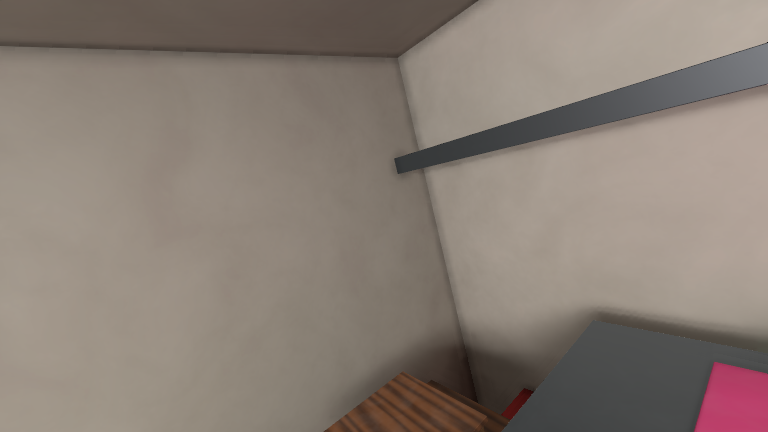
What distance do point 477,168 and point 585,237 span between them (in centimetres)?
44.5

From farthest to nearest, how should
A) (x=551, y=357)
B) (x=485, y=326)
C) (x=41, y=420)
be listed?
(x=485, y=326) > (x=551, y=357) > (x=41, y=420)

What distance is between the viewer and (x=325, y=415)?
3.707 ft

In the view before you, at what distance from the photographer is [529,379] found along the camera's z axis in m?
1.336

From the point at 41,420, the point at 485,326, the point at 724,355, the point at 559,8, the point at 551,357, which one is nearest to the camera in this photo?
the point at 724,355

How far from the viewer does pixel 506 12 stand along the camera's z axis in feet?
3.316

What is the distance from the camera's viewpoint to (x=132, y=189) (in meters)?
0.838

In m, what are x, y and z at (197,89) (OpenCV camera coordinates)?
(-0.552, -0.374, 0.939)

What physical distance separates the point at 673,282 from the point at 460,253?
0.726m

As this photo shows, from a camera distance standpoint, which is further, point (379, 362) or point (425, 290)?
point (425, 290)

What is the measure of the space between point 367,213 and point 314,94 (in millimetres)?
488

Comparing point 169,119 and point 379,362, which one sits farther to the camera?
point 379,362

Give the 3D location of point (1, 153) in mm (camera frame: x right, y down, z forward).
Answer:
(-849, -139, 704)

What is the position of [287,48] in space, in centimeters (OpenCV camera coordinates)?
(-32.4, -56.3, 106.7)

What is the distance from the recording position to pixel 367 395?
1.237m

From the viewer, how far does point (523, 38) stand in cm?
99.3

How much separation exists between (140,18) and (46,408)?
36.35 inches

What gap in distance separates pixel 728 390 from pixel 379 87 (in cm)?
132.5

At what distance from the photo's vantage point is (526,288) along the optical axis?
4.028 ft

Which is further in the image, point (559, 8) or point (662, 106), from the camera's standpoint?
point (559, 8)

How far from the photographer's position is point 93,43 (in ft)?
2.576

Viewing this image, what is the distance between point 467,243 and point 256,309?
88.1cm

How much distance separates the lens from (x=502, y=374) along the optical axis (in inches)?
56.93
